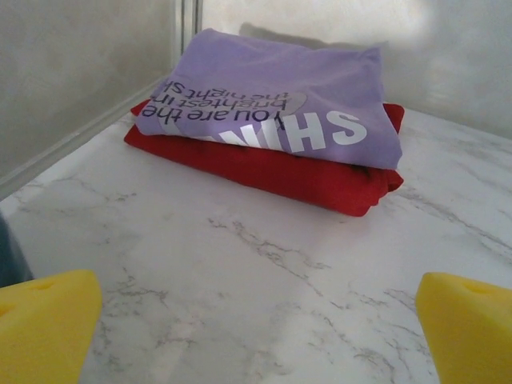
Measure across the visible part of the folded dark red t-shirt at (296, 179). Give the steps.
True span ≈ 20.0 cm
Opposite edges: (156, 155), (384, 195)
Apparent span = √((384 − 156)² + (195 − 155)²) = 231 px
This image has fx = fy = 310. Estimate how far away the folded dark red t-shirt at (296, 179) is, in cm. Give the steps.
Distance from the camera = focal length × true span ÷ apparent span = 310 × 20.0 ÷ 231 = 26.8 cm
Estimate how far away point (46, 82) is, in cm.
30.2
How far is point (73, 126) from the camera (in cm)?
35.4
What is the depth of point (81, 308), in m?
0.086
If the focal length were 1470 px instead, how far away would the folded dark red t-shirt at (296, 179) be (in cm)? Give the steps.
Distance from the camera = focal length × true span ÷ apparent span = 1470 × 20.0 ÷ 231 = 127.3 cm
